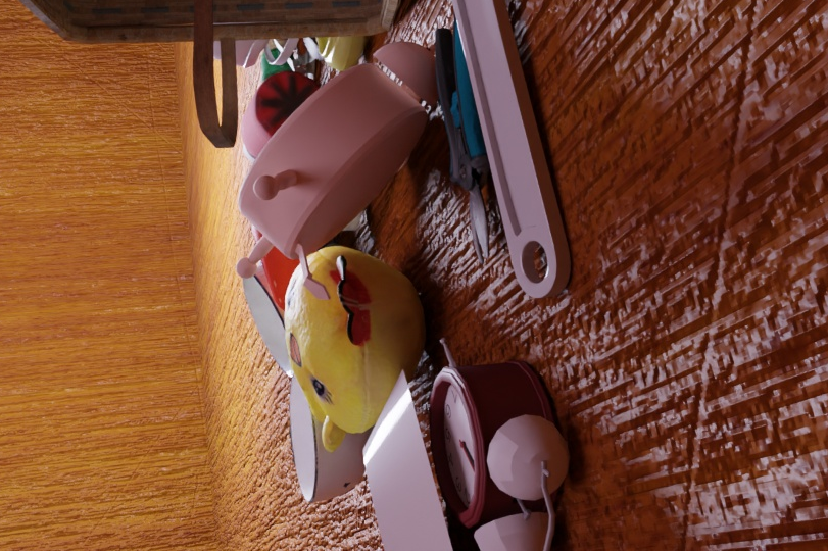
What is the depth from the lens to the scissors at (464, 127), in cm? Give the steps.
Edge pixels: (446, 27), (483, 261)
True span across the line of sight ≈ 13.6 cm
Span in the image = √((483 − 446)² + (261 − 27)²) = 237 px
Focal length ≈ 940 px
Depth = focal length × true span ÷ span in the image = 940 × 13.6 ÷ 237 = 53.9 cm
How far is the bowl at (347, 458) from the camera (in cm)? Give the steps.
Edge pixels: (299, 384), (305, 499)
True span across the line of sight ≈ 10.2 cm
Span in the image = √((305 − 299)² + (499 − 384)²) = 115 px
Depth = focal length × true span ÷ span in the image = 940 × 10.2 ÷ 115 = 83.4 cm
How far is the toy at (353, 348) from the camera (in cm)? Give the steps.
Edge pixels: (333, 245), (333, 451)
True span across the line of sight ≈ 15.2 cm
Span in the image = 451 − 245 = 206 px
Depth = focal length × true span ÷ span in the image = 940 × 15.2 ÷ 206 = 69.4 cm
